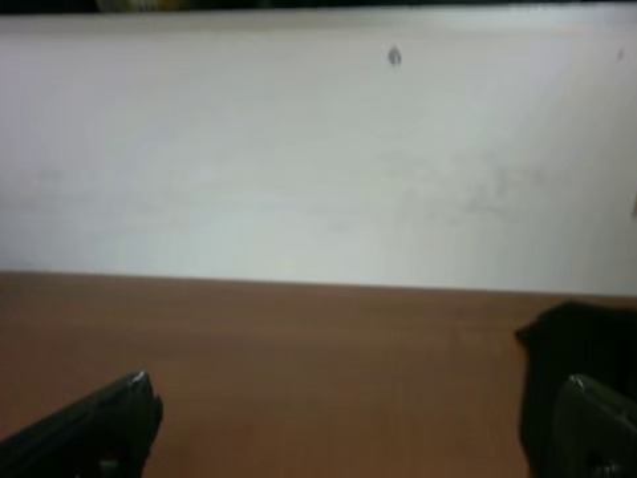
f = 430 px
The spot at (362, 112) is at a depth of 58 centimetres.
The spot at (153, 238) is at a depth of 71 centimetres.
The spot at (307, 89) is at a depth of 58 centimetres.
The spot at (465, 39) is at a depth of 52 centimetres.
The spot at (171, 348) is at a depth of 55 centimetres.
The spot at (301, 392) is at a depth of 47 centimetres.
